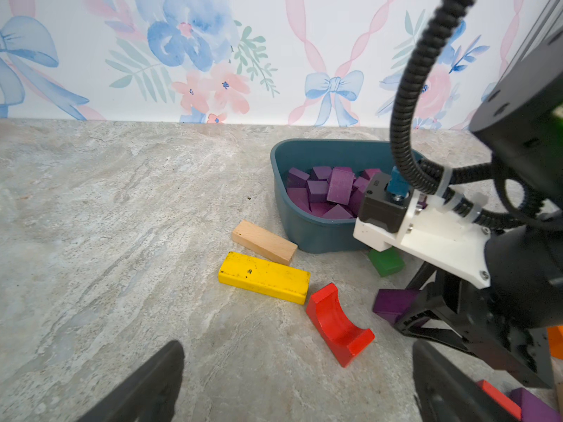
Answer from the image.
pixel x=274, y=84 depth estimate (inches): 19.8
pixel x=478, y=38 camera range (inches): 20.9
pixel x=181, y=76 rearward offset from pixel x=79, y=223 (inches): 7.0
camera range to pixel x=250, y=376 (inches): 7.5
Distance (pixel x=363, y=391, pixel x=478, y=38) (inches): 29.2
